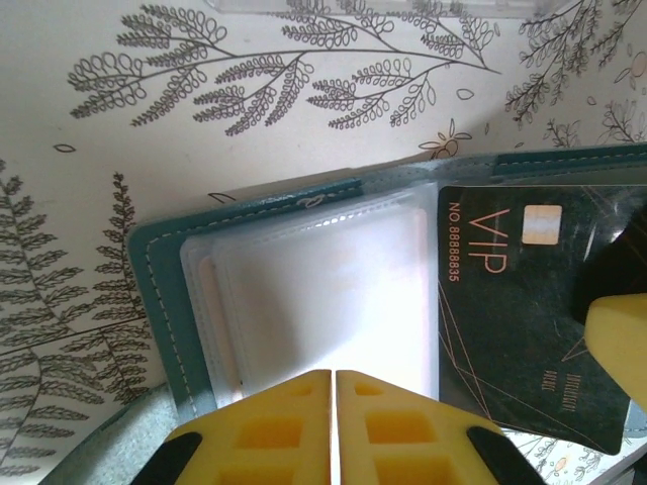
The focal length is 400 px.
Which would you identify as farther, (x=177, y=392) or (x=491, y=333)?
(x=491, y=333)

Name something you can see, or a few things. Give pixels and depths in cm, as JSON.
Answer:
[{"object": "dark card", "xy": [521, 313], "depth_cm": 11.0}]

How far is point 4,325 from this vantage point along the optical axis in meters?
0.079

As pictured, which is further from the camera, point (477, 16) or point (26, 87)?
point (477, 16)

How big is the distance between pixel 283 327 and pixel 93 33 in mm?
74

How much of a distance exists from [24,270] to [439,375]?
11.6cm

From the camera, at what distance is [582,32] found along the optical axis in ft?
0.421

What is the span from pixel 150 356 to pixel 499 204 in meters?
0.097

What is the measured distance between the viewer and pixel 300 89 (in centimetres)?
9.2

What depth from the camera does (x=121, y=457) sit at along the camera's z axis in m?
0.094

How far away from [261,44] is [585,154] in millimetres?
97

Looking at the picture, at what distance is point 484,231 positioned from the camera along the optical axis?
0.108m

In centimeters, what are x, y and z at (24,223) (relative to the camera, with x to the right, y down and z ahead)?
(-5.9, -0.4, 7.6)

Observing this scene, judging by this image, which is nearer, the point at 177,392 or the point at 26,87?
the point at 26,87

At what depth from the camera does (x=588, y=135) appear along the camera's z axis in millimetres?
145

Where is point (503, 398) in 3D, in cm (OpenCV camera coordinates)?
(5.5, 4.8, 12.1)

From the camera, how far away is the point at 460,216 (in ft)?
0.360

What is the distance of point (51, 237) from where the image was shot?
7.8cm
